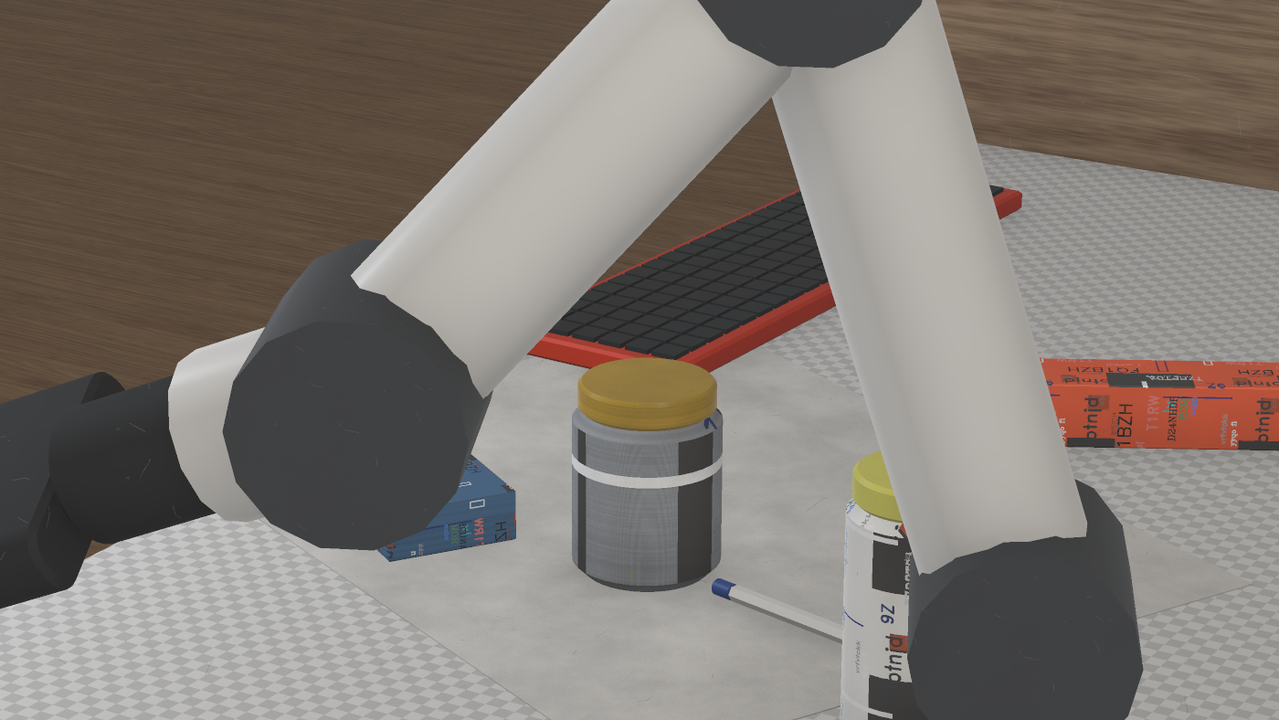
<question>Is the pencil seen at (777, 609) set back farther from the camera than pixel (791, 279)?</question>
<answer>no</answer>
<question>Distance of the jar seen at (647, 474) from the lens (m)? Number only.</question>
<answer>1.65</answer>
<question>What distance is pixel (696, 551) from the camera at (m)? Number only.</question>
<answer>1.68</answer>
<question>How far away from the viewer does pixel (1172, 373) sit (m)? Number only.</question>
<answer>1.88</answer>
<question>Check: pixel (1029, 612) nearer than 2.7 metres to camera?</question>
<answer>yes</answer>
